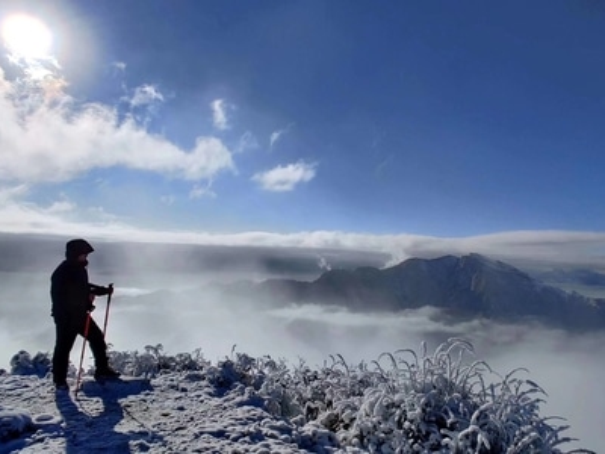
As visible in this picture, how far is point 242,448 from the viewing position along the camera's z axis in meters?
4.98

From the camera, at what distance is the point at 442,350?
6.44 meters

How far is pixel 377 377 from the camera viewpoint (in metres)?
6.92

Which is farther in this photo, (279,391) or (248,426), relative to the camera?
(279,391)

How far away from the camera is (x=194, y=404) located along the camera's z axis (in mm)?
6861

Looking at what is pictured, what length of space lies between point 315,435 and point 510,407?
7.94 feet

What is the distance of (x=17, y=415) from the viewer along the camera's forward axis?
19.3ft

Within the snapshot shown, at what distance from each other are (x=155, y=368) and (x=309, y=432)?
5353 millimetres

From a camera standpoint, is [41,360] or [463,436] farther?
[41,360]

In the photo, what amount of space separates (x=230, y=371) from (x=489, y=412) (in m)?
4.54

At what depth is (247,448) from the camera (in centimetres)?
499

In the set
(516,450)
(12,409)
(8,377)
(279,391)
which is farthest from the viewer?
(8,377)

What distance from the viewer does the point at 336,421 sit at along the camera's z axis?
21.9ft

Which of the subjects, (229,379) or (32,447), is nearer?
(32,447)

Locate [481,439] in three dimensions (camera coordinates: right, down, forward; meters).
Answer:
(1.97, 2.33, 4.84)

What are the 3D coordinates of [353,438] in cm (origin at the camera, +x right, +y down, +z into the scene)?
(65, 265, 566)

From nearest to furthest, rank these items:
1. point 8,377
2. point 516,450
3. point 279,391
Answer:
point 516,450
point 279,391
point 8,377

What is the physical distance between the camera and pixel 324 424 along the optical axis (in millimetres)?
6636

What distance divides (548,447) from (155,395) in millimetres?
5700

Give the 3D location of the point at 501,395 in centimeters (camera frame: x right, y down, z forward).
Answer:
(260, 221, 575)

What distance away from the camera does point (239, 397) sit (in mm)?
6930

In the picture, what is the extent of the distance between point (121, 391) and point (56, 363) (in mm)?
1300

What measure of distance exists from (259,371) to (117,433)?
12.3ft
